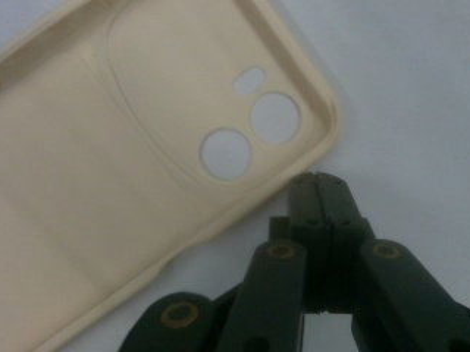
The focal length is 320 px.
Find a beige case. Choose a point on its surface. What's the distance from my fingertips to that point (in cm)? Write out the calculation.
Where the fingertips would meet: at (309, 194), depth ≈ 11.2 cm
Beige case: at (137, 147), depth ≈ 11.2 cm
Ahead = object depth − fingertip depth = 11.2 − 11.2 = 0.0 cm
Right of the fingertips ≈ -6.0 cm
Down from the fingertips ≈ -1.7 cm
Total distance = √(ahead² + right² + down²) = √(0.0² + (-6.0)² + (-1.7)²) = 6.2 cm
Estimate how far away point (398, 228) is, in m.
0.121
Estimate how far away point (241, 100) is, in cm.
11.3
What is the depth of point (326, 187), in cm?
8.8
